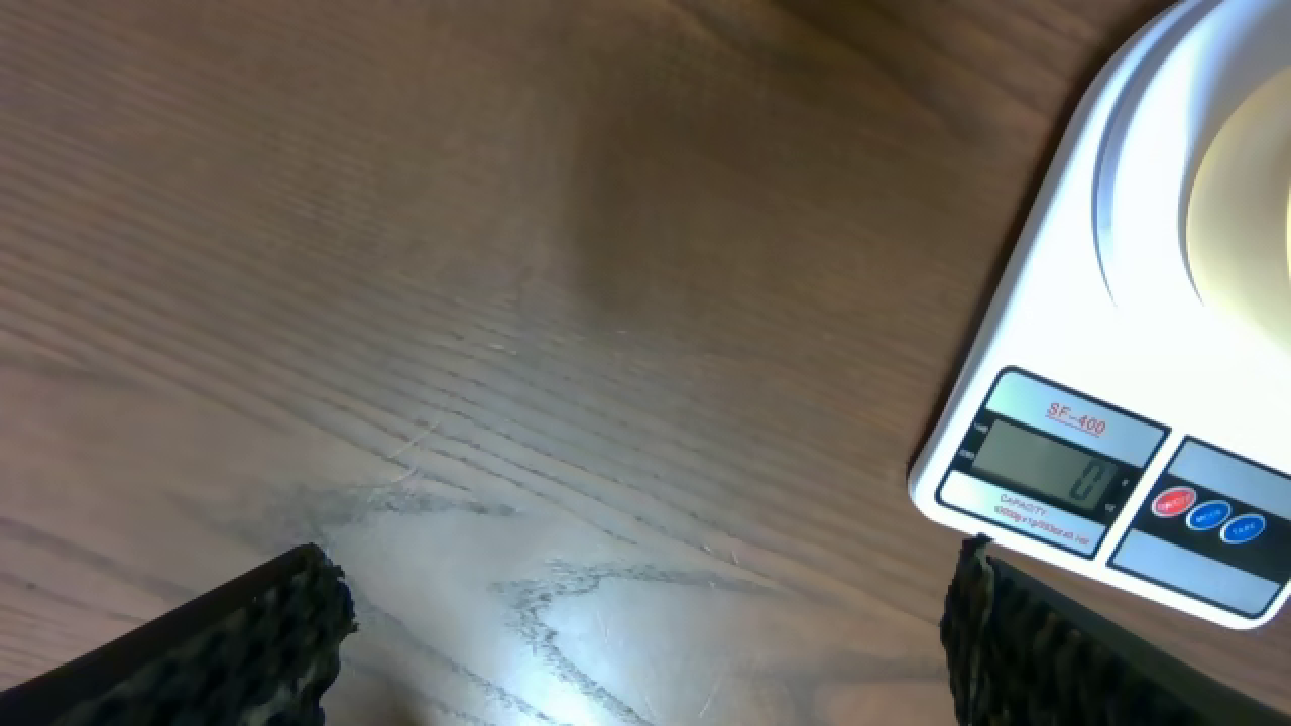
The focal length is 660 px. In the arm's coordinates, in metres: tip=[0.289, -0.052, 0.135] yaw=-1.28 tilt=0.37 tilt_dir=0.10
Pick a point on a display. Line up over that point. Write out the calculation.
Display: at (1023, 456)
Going straight down, the gripper lands at: (618, 417)
Error right in the picture ~ 0.142 m
Error up in the picture ~ -0.011 m
Picture right, in the arm's axes = (cos(yaw), sin(yaw)) = (cos(-1.28), sin(-1.28)) = (0.287, -0.958)
Picture up, in the arm's axes = (-sin(yaw), cos(yaw)) = (0.958, 0.287)
Move = error right * picture right + error up * picture up = 0.142 * (0.287, -0.958) + (-0.011) * (0.958, 0.287) = (0.030, -0.139) m
New position = tip + move = (0.289, -0.052) + (0.030, -0.139) = (0.319, -0.191) m
Distance to move = sqrt(0.030**2 + (-0.139)**2) = 0.142 m
Lined up before moving (within 0.02 m)? 0.142 >= 0.02, so no
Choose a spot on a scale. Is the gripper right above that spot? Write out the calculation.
Scale: at (1104, 456)
Going straight down, the gripper lands at: (618, 417)
Error right in the picture ~ 0.171 m
Error up in the picture ~ -0.011 m
Picture right, in the arm's axes = (cos(yaw), sin(yaw)) = (cos(-1.28), sin(-1.28)) = (0.287, -0.958)
Picture up, in the arm's axes = (-sin(yaw), cos(yaw)) = (0.958, 0.287)
Move = error right * picture right + error up * picture up = 0.171 * (0.287, -0.958) + (-0.011) * (0.958, 0.287) = (0.039, -0.167) m
New position = tip + move = (0.289, -0.052) + (0.039, -0.167) = (0.328, -0.219) m
Distance to move = sqrt(0.039**2 + (-0.167)**2) = 0.171 m
Lined up (within 0.02 m)? 0.171 >= 0.02, so no
